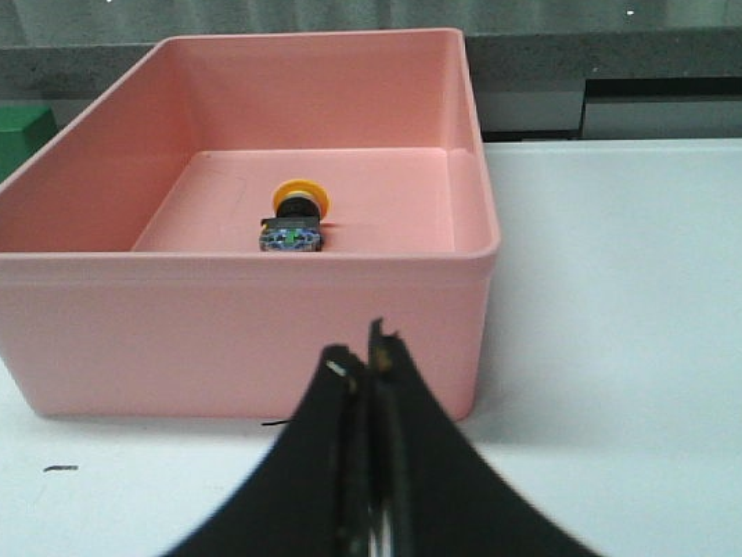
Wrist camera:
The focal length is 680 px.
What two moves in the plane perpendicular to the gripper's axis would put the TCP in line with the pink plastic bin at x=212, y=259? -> 0.06 m to the left; 0.05 m down.
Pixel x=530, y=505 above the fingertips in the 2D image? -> No.
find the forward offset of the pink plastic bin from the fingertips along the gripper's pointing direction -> Approximately 0.15 m.
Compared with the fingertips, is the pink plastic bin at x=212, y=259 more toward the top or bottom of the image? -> Top.
